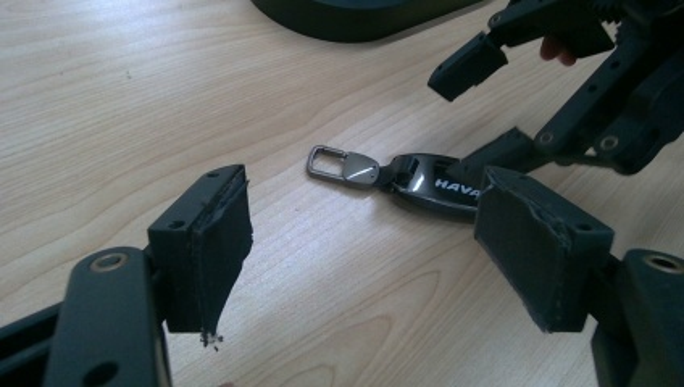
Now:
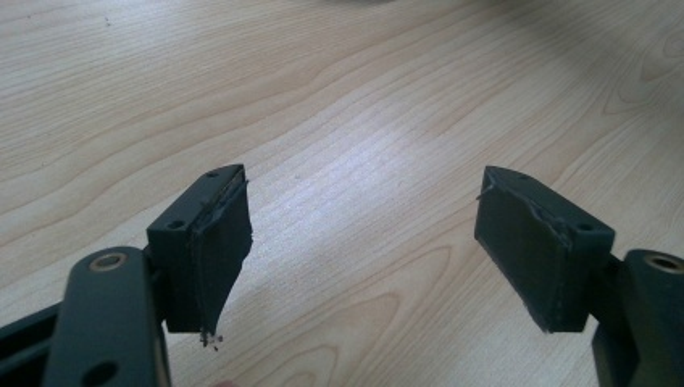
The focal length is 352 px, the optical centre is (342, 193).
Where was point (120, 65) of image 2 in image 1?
[139, 112]
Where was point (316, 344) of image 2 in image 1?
[315, 364]
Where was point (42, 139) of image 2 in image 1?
[71, 181]
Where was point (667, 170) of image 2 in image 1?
[644, 194]
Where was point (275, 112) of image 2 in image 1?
[276, 150]
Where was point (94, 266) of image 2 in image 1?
on the gripper
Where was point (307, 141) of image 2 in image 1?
[305, 176]
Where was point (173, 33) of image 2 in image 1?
[185, 82]
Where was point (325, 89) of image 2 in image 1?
[321, 128]
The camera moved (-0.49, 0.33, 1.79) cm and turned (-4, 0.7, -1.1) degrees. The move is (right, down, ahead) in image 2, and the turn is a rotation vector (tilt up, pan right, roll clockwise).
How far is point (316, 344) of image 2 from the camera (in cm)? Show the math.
Same point in image 1: (315, 364)
Lens distortion: small
With the camera's turn undone = (315, 364) rotated by (4, -0.7, 1.1) degrees = (309, 334)
Shift in y = 334 − 344 = -10 px
Pixels from centre = 334 − 193 = 141 px
Depth = (focal length × move down − pixels from centre × move ahead) ÷ shift = (352 × 0.33 − 141 × 1.79) ÷ (-10) = (116.16 − 252.39) ÷ (-10) = -136.23 ÷ (-10) = 13.6 cm
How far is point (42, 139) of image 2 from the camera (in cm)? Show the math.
Same point in image 1: (71, 181)
Lens distortion: small
With the camera's turn undone = (71, 181) rotated by (4, -0.7, 1.1) degrees = (63, 151)
Shift in x = 63 − 42 = 21 px
Pixels from centre = 63 − 342 = -279 px
Depth = (focal length × move right − pixels from centre × move ahead) ÷ shift = (352 × (-0.49) − (-279) × 1.79) ÷ 21 = (-172.48 − (-499.41)) ÷ 21 = 326.93 ÷ 21 = 15.6 cm
